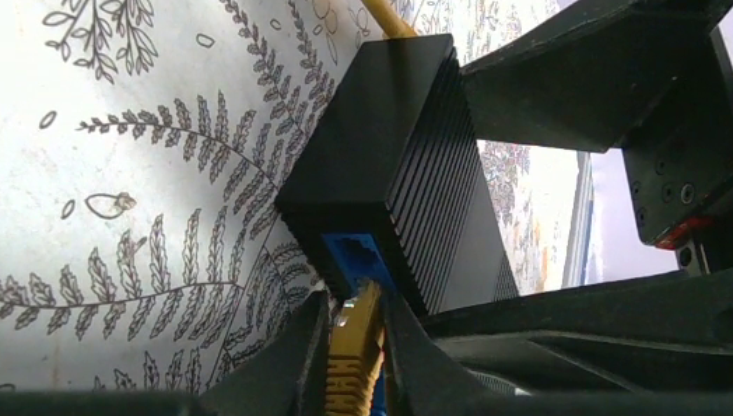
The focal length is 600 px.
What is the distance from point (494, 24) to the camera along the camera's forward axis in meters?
0.320

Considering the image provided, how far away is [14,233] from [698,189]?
163 millimetres

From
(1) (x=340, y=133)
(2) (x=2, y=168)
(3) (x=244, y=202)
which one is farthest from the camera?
(1) (x=340, y=133)

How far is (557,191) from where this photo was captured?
0.500 metres

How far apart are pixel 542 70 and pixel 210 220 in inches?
4.27

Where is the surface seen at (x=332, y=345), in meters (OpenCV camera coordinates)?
(-0.008, 0.030, 0.133)

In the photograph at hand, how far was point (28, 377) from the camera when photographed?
84 millimetres

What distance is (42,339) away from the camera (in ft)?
0.283

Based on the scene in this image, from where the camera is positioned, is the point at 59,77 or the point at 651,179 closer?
the point at 59,77

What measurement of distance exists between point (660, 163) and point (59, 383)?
171 millimetres

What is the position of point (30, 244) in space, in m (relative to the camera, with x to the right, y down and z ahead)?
(-0.048, 0.005, 0.085)

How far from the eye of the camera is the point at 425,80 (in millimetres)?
155

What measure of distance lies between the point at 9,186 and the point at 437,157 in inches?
4.03

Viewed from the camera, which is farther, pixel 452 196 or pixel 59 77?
pixel 452 196

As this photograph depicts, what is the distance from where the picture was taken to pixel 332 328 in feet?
0.447

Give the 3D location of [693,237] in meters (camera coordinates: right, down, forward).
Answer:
(0.096, 0.009, 0.176)

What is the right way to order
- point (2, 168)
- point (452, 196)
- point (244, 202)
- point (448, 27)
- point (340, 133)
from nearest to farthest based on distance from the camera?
point (2, 168) < point (244, 202) < point (340, 133) < point (452, 196) < point (448, 27)

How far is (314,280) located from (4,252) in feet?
0.270

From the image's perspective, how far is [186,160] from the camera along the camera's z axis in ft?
0.372

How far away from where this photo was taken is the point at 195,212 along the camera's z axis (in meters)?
0.115

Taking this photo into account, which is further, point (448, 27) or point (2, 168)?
point (448, 27)

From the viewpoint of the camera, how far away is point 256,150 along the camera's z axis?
13.3cm

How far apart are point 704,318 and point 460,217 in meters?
0.076
